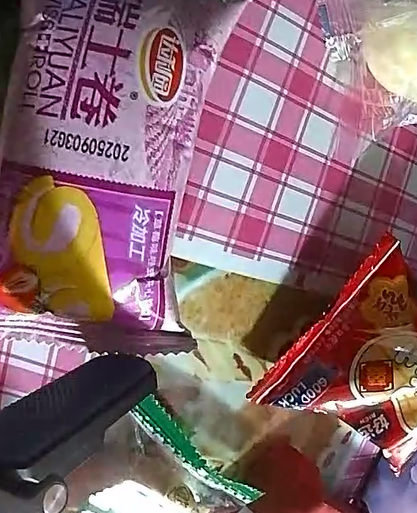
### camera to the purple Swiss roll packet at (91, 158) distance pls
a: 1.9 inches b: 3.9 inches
b

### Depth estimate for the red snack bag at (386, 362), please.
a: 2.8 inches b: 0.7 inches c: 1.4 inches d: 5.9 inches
d

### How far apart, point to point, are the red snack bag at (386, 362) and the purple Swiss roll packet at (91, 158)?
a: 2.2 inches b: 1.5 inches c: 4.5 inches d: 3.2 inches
c

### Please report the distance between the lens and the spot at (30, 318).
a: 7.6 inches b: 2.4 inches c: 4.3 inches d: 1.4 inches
c

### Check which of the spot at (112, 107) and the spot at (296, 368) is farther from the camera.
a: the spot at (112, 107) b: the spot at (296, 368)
b

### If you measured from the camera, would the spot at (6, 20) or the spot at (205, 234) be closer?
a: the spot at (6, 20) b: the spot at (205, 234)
a

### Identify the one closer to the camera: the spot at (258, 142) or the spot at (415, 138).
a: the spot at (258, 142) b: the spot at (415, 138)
a

